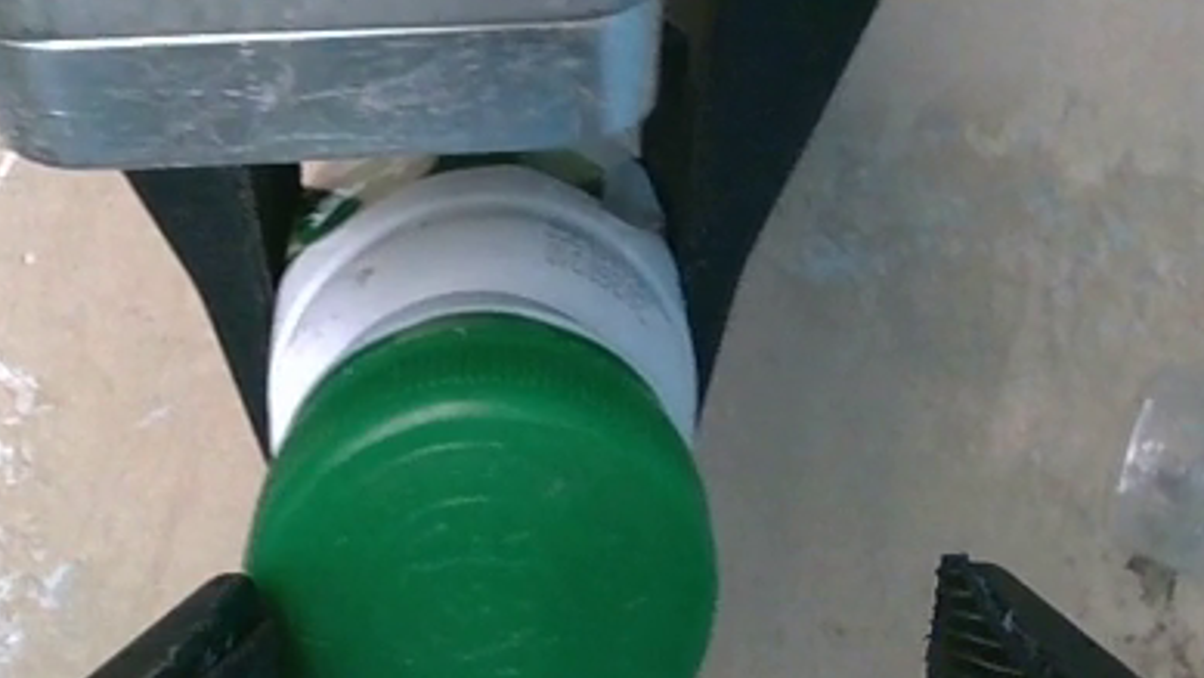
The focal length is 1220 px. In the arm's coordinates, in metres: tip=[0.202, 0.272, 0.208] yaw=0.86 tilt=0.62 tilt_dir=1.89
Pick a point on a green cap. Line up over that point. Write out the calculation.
Green cap: at (484, 552)
Where the gripper would land: (594, 621)
Gap right in the picture ≈ -0.009 m
Gap up in the picture ≈ 0.006 m
Picture right, in the arm's axes = (cos(yaw), sin(yaw)) = (cos(0.86), sin(0.86)) = (0.652, 0.758)
Picture up, in the arm's axes = (-sin(yaw), cos(yaw)) = (-0.758, 0.652)
Move = gap right × picture right + gap up × picture up = -0.009 × (0.652, 0.758) + 0.006 × (-0.758, 0.652) = (-0.010, -0.003) m
Goal = tip + move = (0.202, 0.272) + (-0.010, -0.003) = (0.192, 0.269) m
Distance to move = √((-0.010)² + (-0.003)²) = 0.010 m
Already lined up (within 0.02 m)? 0.010 < 0.02, so yes
